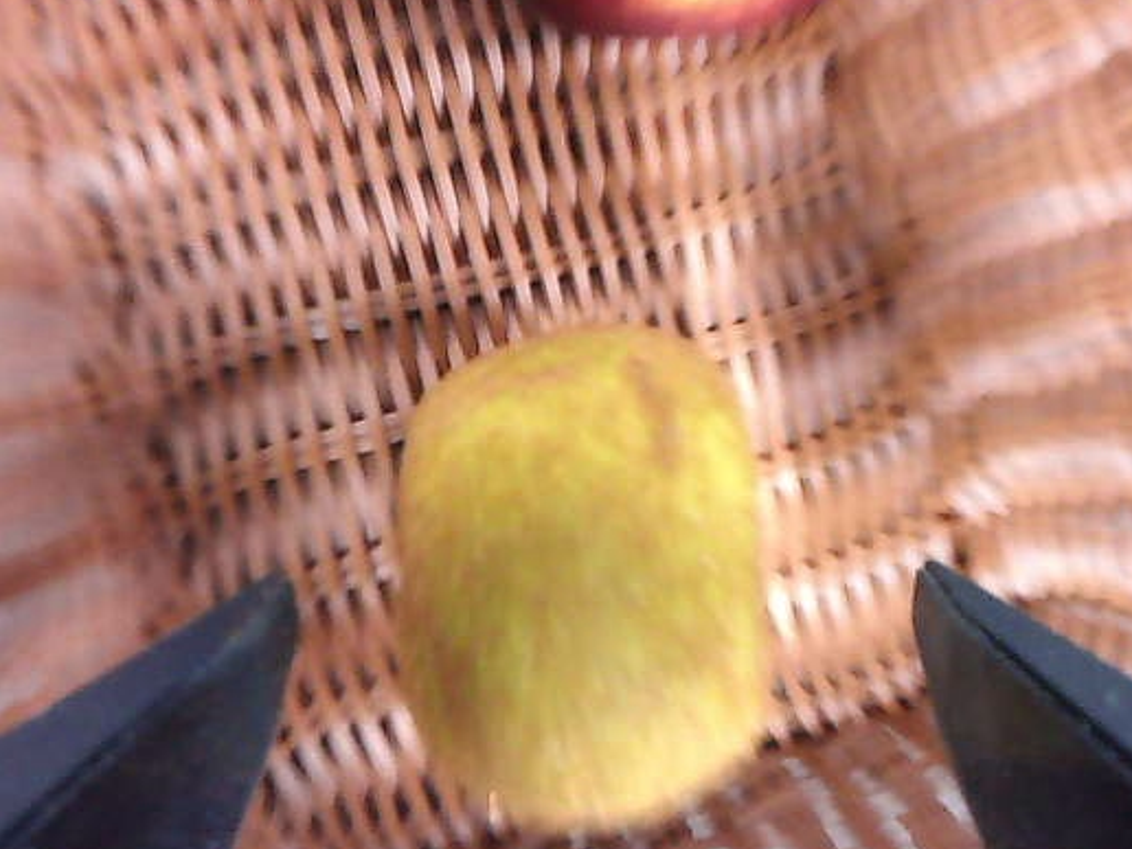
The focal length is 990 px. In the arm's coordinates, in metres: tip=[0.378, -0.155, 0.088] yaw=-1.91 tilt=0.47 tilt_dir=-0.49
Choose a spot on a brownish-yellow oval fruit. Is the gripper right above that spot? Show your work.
Brownish-yellow oval fruit: pixel (582, 578)
Where the gripper would land: (615, 592)
Error right in the image ≈ -0.004 m
Error up in the image ≈ 0.002 m
Image right, in the arm's axes = (cos(yaw), sin(yaw)) = (cos(-1.91), sin(-1.91)) = (-0.333, -0.943)
Image up, in the arm's axes = (-sin(yaw), cos(yaw)) = (0.943, -0.333)
Move = error right × image right + error up × image up = -0.004 × (-0.333, -0.943) + 0.002 × (0.943, -0.333) = (0.003, 0.003) m
Goal = tip + move = (0.378, -0.155) + (0.003, 0.003) = (0.381, -0.152) m
Distance to move = √(0.003² + 0.003²) = 0.004 m
Lined up (within 0.02 m)? 0.004 < 0.02, so yes
